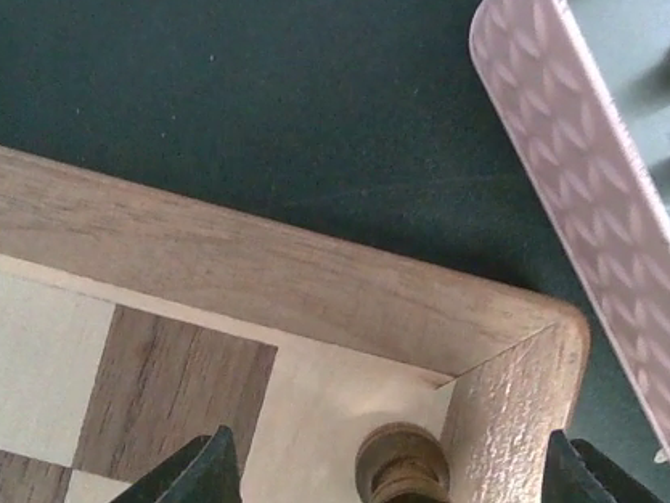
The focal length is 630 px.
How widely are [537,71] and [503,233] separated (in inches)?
1.65

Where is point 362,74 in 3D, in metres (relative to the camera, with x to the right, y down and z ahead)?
(0.006, -0.039, 0.140)

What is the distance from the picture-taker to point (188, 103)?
0.14 m

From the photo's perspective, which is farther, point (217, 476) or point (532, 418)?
point (532, 418)

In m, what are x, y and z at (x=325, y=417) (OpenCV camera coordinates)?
(-0.002, 0.030, 0.114)

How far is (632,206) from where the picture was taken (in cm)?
9.3

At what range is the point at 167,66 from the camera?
0.467 feet

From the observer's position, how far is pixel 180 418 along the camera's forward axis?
0.12m

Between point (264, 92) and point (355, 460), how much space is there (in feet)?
0.26

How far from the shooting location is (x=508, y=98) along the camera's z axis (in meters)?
0.13

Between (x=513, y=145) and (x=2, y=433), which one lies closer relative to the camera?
(x=2, y=433)

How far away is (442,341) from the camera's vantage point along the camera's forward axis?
11.4cm

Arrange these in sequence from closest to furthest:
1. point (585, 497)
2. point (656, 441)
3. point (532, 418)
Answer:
point (585, 497) → point (532, 418) → point (656, 441)

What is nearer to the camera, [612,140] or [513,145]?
[612,140]

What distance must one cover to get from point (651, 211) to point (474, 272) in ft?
0.17

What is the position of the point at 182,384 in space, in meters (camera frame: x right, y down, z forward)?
(-0.027, 0.024, 0.116)

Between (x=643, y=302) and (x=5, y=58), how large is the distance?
14.2cm

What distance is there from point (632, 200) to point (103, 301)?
3.60 inches

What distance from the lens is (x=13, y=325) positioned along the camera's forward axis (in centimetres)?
11.7

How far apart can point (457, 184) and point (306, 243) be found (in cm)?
4.2

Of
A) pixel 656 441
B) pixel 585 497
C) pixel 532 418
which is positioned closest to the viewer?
pixel 585 497

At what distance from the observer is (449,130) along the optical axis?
0.14 metres

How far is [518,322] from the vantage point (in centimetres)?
11.3
